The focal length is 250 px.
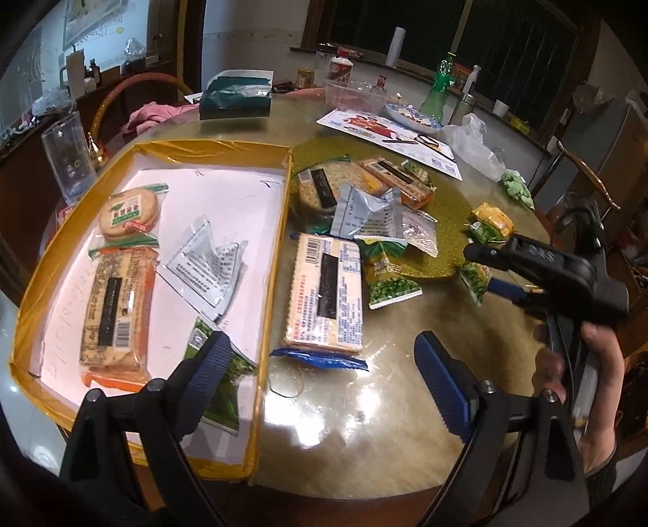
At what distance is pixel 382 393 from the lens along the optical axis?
189mm

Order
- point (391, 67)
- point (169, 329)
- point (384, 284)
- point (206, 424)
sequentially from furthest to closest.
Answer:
point (391, 67) > point (384, 284) > point (169, 329) > point (206, 424)

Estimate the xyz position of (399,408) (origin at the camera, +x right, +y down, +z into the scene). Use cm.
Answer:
(6.6, 12.0, 18.2)

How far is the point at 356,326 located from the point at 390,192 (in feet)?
0.434

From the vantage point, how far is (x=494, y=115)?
104.5cm

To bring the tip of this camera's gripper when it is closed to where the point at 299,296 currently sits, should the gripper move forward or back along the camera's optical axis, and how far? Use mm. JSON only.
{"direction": "forward", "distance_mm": 43}

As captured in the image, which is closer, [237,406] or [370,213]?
[237,406]

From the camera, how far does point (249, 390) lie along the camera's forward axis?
0.480 feet

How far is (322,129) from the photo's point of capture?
0.459 m

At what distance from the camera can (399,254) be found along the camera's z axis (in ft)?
0.713

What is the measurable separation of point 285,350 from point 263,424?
68 mm

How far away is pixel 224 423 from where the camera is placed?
0.127m

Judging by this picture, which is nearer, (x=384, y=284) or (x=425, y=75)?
(x=384, y=284)

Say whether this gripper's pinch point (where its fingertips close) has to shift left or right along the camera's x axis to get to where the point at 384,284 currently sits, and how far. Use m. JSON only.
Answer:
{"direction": "right", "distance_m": 0.052}

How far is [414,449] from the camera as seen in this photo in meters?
0.160

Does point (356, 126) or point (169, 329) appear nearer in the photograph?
point (169, 329)

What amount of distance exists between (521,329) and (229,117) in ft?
1.953

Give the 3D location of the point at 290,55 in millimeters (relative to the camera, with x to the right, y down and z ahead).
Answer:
(-196, -1345, 1145)

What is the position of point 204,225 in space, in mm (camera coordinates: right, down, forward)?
(-112, -40, 216)

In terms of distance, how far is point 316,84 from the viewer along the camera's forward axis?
634mm

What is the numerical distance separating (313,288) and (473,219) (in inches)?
12.44

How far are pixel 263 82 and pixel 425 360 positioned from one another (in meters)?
0.495

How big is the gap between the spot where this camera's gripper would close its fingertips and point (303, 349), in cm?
3.5

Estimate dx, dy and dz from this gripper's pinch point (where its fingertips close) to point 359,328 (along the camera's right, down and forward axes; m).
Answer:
(0.026, 0.007, 0.037)

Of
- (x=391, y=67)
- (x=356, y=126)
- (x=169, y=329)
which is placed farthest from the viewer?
(x=391, y=67)

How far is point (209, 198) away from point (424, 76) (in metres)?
1.569

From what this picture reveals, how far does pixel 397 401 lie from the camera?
18.6 cm
